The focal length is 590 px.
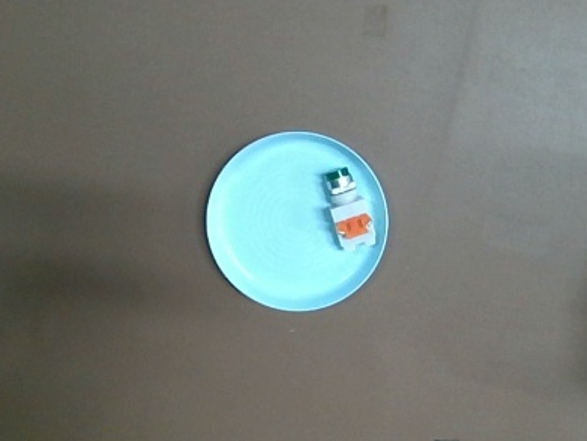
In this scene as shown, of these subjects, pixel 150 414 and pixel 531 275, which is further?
pixel 150 414

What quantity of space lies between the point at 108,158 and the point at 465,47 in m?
0.376

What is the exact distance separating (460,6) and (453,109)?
0.098 m

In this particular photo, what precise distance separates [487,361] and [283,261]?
0.246 metres

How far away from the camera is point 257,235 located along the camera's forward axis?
2.000 feet

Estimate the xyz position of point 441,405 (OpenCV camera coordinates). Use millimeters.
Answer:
(162, 203, 637)

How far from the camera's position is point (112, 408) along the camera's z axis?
65.3 cm

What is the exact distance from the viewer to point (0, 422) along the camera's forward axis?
0.662 m

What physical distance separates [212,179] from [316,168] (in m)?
0.108

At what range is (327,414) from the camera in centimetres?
64.4

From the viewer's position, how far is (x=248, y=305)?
2.056ft

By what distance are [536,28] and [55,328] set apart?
23.12 inches

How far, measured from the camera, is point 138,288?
0.629 m

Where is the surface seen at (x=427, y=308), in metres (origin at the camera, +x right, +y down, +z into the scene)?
(0.142, 0.093, 0.619)

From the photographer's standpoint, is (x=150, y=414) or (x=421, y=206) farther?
(x=150, y=414)

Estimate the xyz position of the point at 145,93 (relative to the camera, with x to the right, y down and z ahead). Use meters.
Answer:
(-0.148, -0.128, 0.595)

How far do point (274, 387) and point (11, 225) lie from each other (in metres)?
0.331

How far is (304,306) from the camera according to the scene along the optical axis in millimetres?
611

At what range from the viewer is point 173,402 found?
649 millimetres

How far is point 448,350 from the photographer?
626mm

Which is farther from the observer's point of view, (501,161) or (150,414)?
(150,414)
